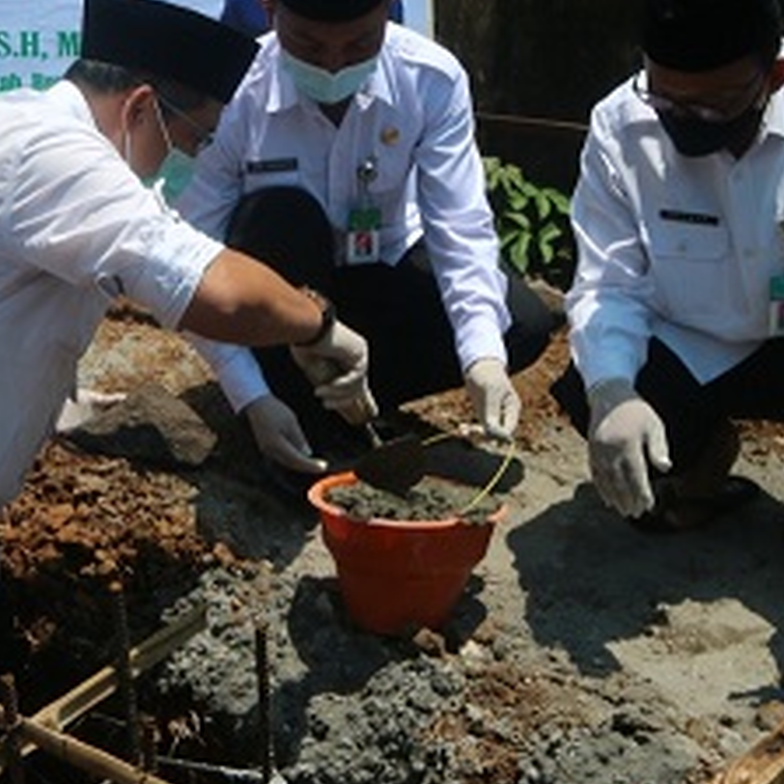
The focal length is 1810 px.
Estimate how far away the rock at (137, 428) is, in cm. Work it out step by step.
Edges: (64, 409), (217, 440)
Real size: about 38.9 cm
Size in the image = sqrt((217 - 64)^2 + (440 - 409)^2) = 156 px
Distance from the camera = focal length * real size / size in the image = 1810 * 38.9 / 156 = 451.3 cm
